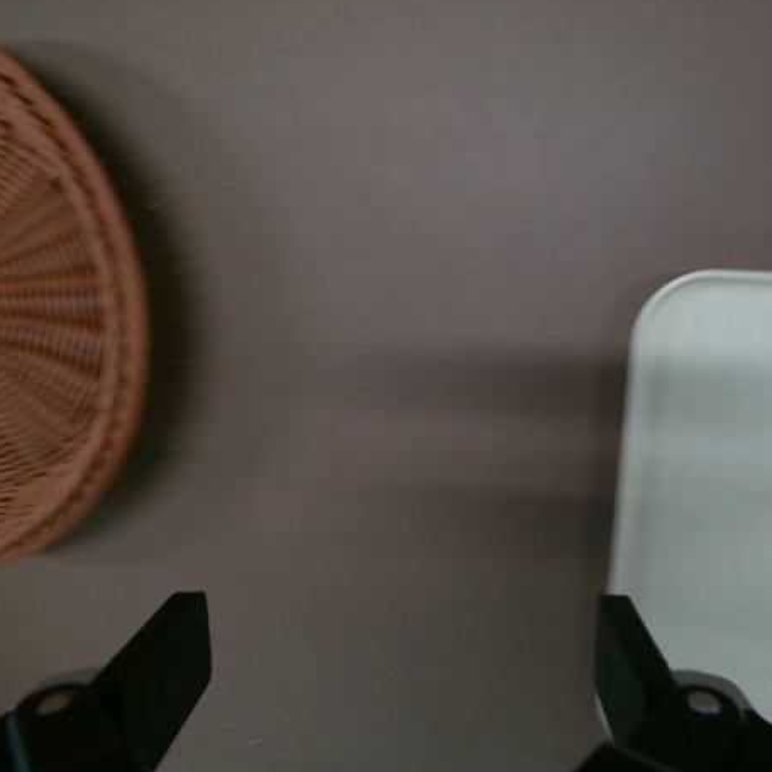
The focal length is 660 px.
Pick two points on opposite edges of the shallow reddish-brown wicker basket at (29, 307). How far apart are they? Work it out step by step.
Actual size ≈ 23.2 cm
Edge pixels: (29, 78), (29, 552)
Apparent size = 552 - 78 = 474 px
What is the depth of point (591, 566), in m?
0.358
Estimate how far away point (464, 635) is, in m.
0.378
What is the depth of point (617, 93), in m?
0.307
